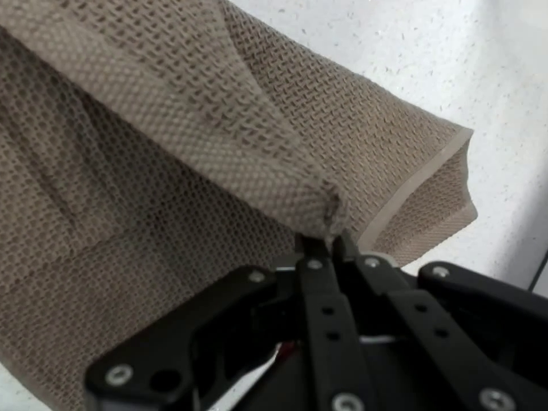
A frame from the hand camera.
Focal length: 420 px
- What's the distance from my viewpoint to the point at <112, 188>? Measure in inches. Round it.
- around 9 inches
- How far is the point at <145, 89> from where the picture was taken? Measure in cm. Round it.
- around 14 centimeters
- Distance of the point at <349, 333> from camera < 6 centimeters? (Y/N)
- N
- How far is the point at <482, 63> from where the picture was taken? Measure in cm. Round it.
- around 32 centimeters
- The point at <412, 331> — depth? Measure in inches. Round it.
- around 4 inches
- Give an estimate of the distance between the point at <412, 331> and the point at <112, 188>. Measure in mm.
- around 179 millimeters
